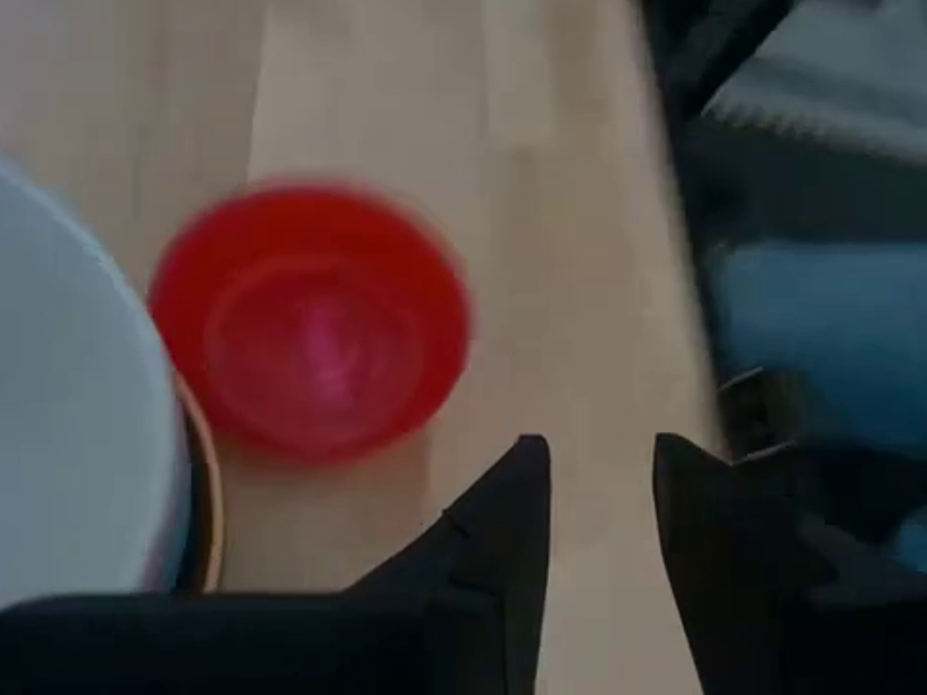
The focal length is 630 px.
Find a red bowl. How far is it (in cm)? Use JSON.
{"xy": [311, 305], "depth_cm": 29.2}
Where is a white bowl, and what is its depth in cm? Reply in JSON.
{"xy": [58, 472], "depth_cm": 12.4}
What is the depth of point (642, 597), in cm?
30.3
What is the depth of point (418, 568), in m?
0.06
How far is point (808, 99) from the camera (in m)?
1.81
